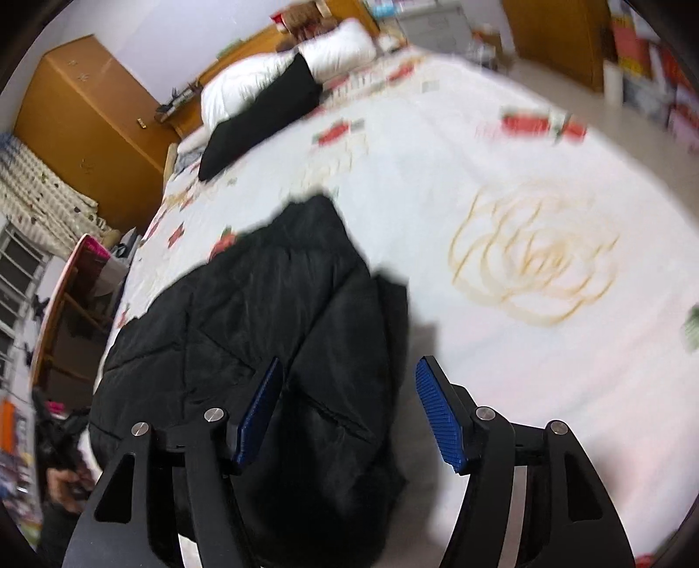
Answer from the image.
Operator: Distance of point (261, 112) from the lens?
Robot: 69.5 cm
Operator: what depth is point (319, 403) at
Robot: 11.1 cm
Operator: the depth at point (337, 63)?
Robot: 76.8 cm
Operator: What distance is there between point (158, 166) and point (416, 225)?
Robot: 164.1 cm
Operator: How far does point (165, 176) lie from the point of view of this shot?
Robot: 120.9 cm
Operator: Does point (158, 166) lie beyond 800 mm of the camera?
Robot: yes
